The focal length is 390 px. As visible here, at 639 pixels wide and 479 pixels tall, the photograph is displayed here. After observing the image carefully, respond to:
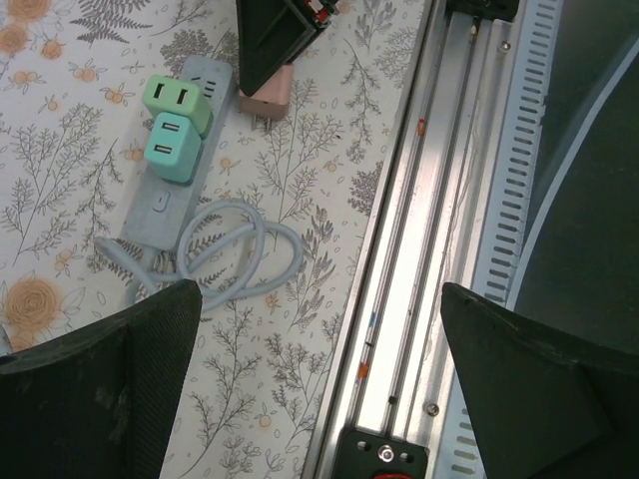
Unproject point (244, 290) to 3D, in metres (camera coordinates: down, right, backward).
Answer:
(0.042, -0.060, -0.328)

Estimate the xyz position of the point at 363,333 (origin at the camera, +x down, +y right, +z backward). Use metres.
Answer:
(0.080, 0.041, -0.333)

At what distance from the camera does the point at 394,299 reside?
340mm

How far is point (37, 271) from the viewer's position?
0.33m

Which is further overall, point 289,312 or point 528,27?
point 528,27

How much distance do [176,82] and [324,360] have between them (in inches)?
9.77

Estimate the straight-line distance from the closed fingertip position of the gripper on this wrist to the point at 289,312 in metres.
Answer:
0.19

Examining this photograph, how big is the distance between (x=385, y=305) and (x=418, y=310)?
0.03 meters

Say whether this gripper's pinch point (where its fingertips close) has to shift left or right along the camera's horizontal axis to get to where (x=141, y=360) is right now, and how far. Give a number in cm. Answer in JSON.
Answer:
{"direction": "left", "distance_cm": 4.7}

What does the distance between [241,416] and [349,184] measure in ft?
0.72

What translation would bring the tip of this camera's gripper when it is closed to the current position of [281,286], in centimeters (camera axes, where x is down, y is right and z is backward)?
(2.1, -3.1, -18.8)

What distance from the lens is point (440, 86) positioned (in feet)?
1.25

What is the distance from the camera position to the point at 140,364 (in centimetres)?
10.1

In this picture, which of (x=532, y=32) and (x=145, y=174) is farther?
(x=532, y=32)

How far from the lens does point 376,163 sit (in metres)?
0.36

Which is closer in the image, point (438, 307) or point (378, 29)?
point (438, 307)

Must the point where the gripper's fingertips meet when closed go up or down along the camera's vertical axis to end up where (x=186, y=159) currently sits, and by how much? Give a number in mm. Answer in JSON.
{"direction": "up", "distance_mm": 80}

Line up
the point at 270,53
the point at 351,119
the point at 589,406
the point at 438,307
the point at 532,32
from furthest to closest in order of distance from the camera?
the point at 532,32
the point at 351,119
the point at 438,307
the point at 270,53
the point at 589,406

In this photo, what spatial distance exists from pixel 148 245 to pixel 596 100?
0.44 metres

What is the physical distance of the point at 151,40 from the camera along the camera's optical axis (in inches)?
14.78

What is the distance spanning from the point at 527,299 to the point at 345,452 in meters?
0.20

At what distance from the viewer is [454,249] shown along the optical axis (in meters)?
0.35

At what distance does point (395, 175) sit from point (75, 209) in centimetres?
28.8

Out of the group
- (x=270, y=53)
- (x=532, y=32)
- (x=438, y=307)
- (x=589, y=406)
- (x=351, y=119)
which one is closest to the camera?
(x=589, y=406)

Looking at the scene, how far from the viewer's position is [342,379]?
0.33 meters

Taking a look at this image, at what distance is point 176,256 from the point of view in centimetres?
32.0

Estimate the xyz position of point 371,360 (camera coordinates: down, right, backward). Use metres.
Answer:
(0.102, 0.047, -0.330)
